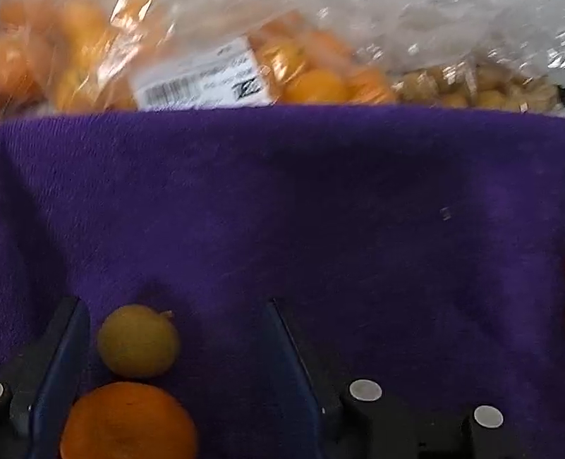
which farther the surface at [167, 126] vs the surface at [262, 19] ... the surface at [262, 19]
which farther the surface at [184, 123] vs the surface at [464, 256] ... the surface at [464, 256]
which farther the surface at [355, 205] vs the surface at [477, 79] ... the surface at [477, 79]
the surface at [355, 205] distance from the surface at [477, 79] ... 0.124 m
